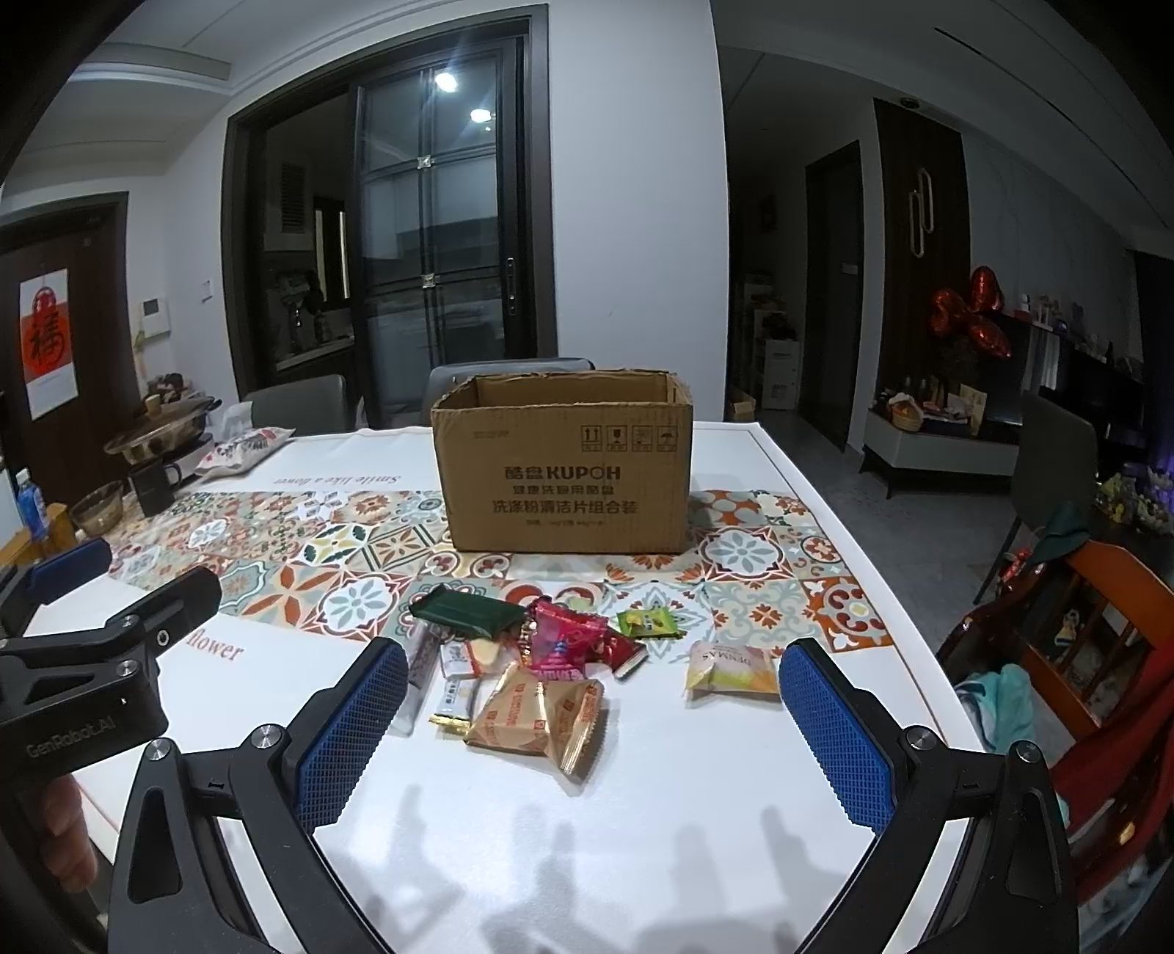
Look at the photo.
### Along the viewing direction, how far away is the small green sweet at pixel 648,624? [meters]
Close to 0.336 m.

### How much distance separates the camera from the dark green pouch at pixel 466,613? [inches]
It's about 13.5 in away.

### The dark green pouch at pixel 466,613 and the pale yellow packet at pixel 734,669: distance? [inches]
About 8.1 in.

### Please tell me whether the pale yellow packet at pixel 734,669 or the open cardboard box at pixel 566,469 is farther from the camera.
The open cardboard box.

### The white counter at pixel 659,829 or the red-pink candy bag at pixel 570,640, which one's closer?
The white counter, I think.

